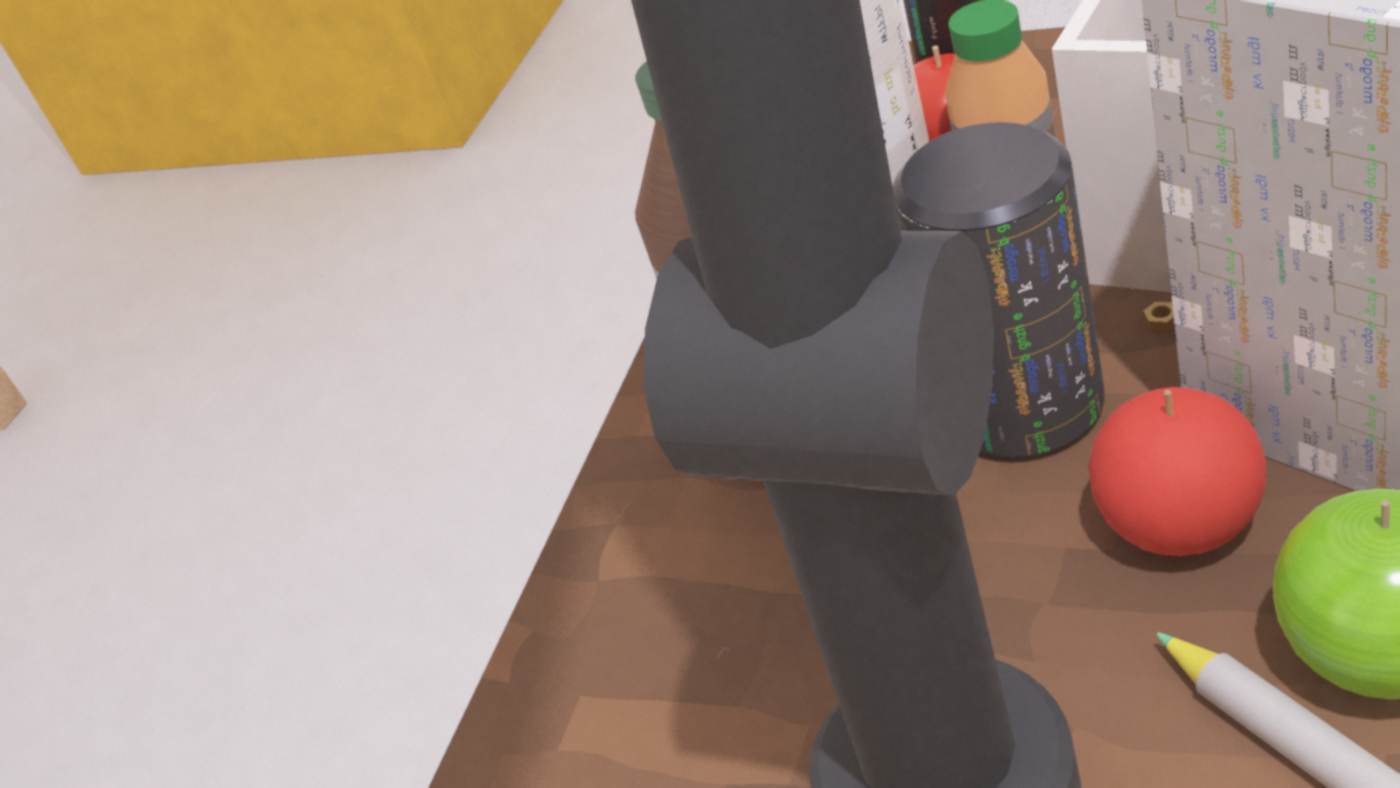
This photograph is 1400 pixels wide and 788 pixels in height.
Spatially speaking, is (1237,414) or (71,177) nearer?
(1237,414)

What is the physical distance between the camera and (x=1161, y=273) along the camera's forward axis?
68.3 centimetres

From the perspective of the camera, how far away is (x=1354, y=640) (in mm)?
479

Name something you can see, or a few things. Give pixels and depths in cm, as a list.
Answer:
- can [1025,272]: 57.3 cm

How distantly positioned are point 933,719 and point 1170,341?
0.274m

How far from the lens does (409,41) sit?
7.275 ft

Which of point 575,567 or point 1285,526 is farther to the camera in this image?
point 575,567

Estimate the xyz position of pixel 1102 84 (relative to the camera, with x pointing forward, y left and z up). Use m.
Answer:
(0.633, -0.161, 0.124)

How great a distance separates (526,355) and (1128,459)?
1388mm

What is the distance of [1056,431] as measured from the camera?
0.623 m

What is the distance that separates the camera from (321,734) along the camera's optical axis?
1.514m

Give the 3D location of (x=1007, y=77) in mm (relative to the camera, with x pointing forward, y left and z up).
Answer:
(686, -133, 137)

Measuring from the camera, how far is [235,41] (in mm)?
2311

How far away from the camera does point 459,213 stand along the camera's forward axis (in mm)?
2187

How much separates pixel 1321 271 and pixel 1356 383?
0.047 m

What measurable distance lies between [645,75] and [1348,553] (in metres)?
0.286

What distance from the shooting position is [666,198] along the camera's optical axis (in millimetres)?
583

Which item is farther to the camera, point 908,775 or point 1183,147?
point 1183,147
